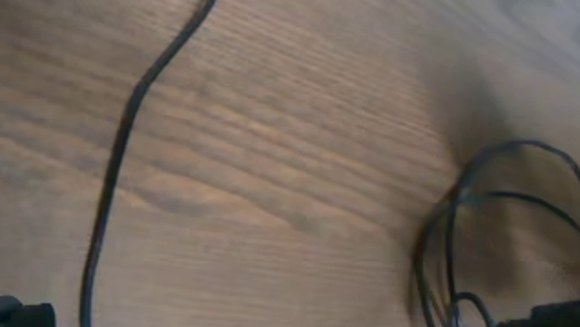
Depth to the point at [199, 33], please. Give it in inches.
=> 14 in
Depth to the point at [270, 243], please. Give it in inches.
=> 14 in
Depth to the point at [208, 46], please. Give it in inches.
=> 14 in
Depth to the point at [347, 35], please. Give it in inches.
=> 17 in
